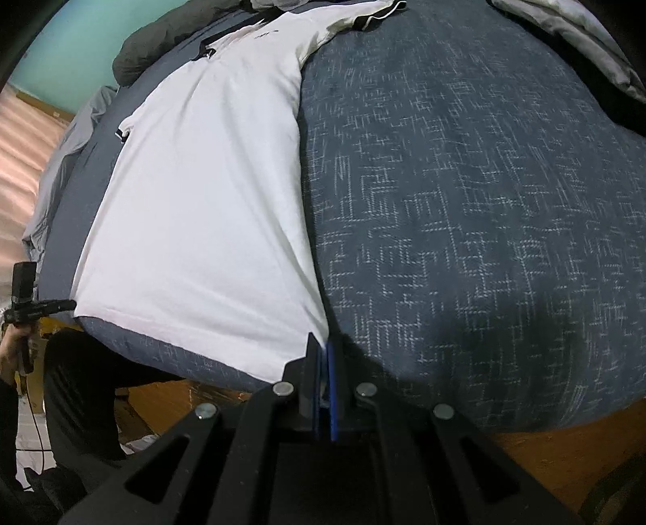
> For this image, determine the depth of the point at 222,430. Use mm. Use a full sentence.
In this image, the depth of the point at 222,430 is roughly 67 mm.
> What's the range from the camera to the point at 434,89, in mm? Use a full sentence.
The camera is separated from the point at 434,89 by 148 mm.
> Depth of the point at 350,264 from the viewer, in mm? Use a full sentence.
The distance between the lens and the point at 350,264 is 136 mm.
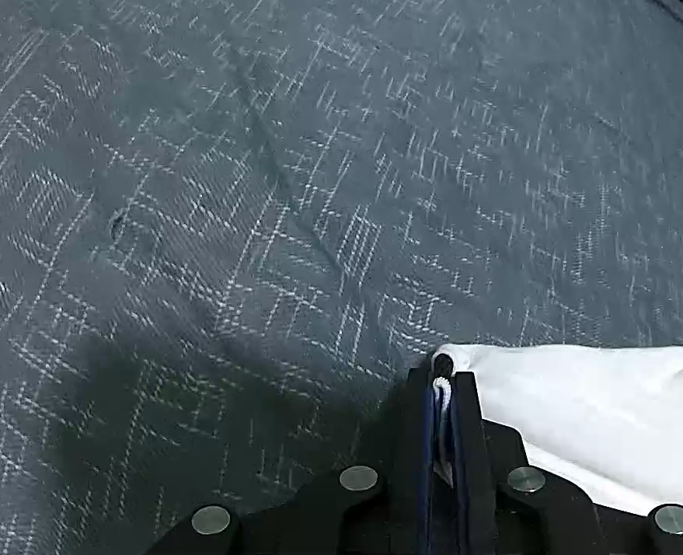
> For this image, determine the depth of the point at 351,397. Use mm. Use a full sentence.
In this image, the depth of the point at 351,397 is roughly 122 mm.
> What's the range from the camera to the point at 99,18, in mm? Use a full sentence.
The camera is separated from the point at 99,18 by 147 mm.
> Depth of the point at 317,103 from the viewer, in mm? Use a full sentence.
The distance between the lens and the point at 317,103 is 162 mm.
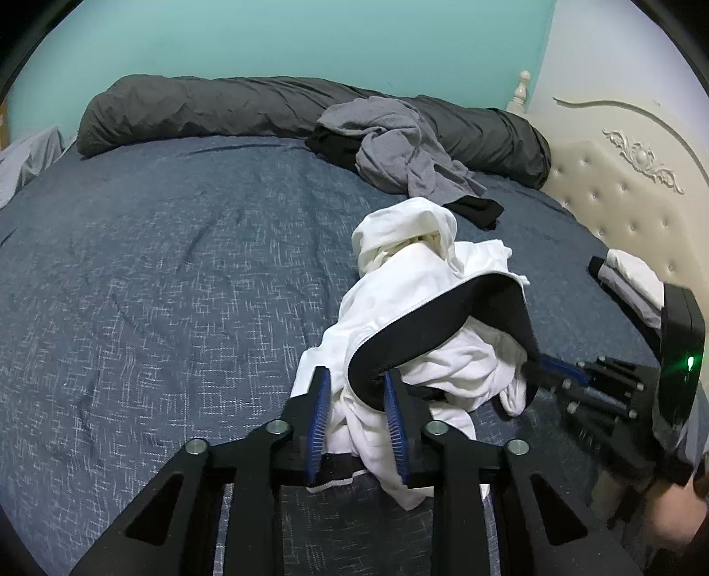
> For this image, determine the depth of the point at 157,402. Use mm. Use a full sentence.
In this image, the depth of the point at 157,402 is roughly 149 mm.
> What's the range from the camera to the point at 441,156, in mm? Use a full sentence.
The camera is separated from the point at 441,156 by 687 mm.
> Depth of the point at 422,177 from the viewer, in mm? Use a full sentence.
The distance between the lens and the point at 422,177 is 498 mm.
